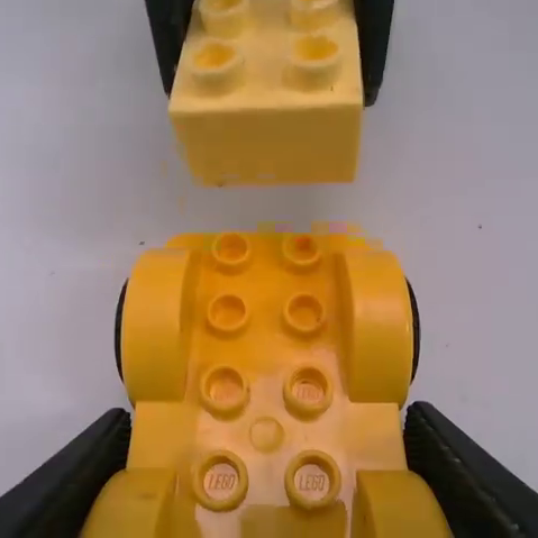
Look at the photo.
<question>What's the gripper-frame vertical offset between the gripper's line and the block at <269, 133>? Answer in millimeters. Just the number. Count up as positive.</question>
<answer>61</answer>
<question>distance camera the block at <269, 133>
Answer in millimeters. Just the number.</question>
<answer>76</answer>
